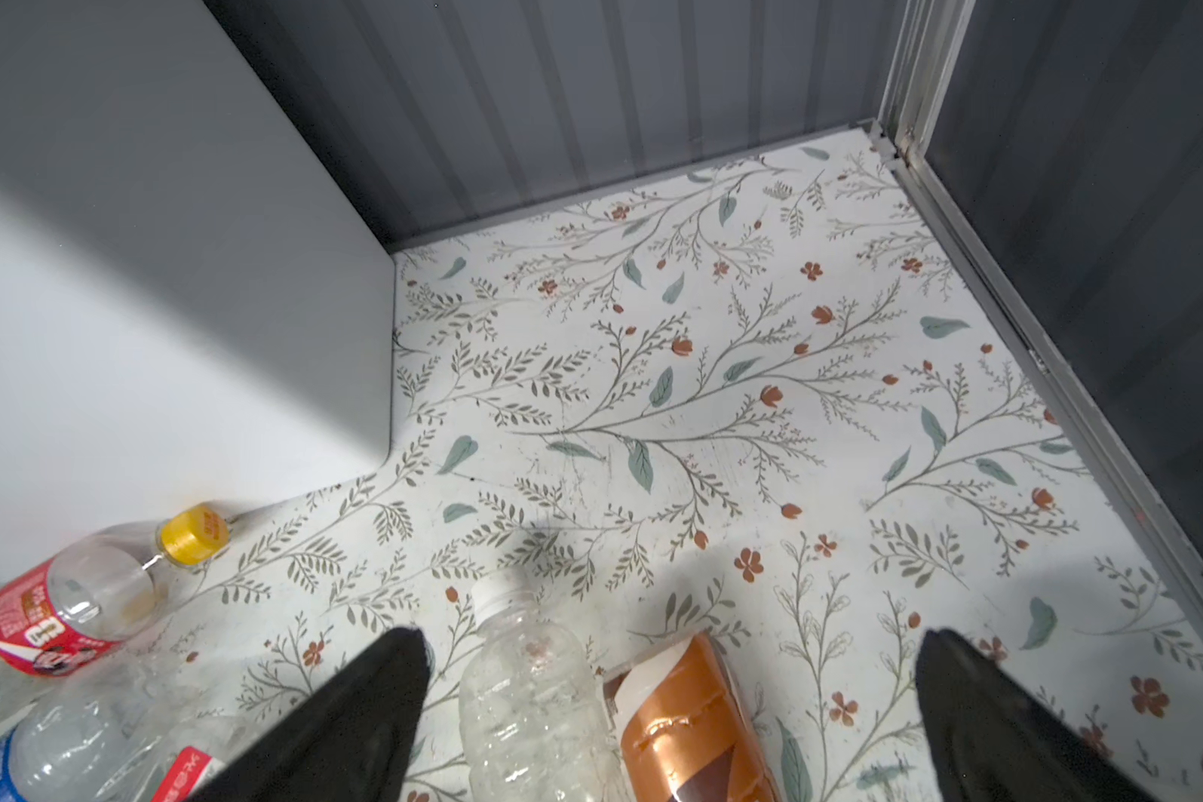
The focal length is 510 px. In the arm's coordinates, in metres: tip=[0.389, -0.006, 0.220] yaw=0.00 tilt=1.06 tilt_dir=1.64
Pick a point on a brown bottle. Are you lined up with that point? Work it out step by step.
Brown bottle: pixel (695, 733)
Where the gripper would land if lowered vertically: (706, 695)
Offset right in the image ≈ -0.006 m
Offset up in the image ≈ -0.012 m
Image right, in the arm's axes = (cos(yaw), sin(yaw)) = (cos(0.00), sin(0.00)) = (1.000, 0.000)
Image up, in the arm's axes = (-sin(yaw), cos(yaw)) = (0.000, 1.000)
Move = offset right × image right + offset up × image up = -0.006 × (1.000, 0.000) + (-0.012) × (0.000, 1.000) = (-0.006, -0.012) m
New position = tip + move = (0.389, -0.006) + (-0.006, -0.012) = (0.383, -0.018) m
Length of the move = √((-0.006)² + (-0.012)²) = 0.013 m
Lined up (within 0.02 m)? 0.013 < 0.02, so yes
